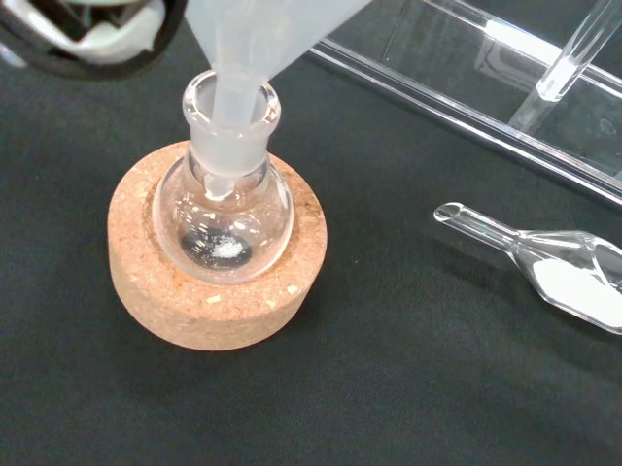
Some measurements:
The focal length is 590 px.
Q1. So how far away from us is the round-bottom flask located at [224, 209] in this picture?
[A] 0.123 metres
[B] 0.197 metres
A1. [B]

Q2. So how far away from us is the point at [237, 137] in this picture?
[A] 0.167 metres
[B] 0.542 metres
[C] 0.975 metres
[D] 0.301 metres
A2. [A]

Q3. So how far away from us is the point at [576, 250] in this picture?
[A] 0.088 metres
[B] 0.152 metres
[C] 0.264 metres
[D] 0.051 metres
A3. [C]

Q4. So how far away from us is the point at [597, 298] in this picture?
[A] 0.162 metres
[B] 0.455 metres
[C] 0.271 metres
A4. [C]

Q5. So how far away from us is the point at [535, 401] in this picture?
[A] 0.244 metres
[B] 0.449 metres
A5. [A]

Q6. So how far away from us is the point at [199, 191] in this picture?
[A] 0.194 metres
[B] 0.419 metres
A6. [A]

